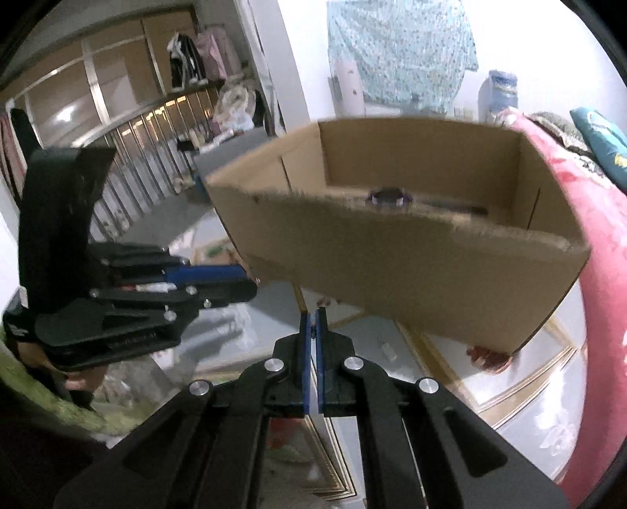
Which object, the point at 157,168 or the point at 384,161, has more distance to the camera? The farther one is the point at 157,168.
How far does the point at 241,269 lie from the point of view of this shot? It's about 18 centimetres away.
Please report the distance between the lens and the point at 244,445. Maybe 5 centimetres.
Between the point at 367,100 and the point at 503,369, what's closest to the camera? Closer: the point at 503,369
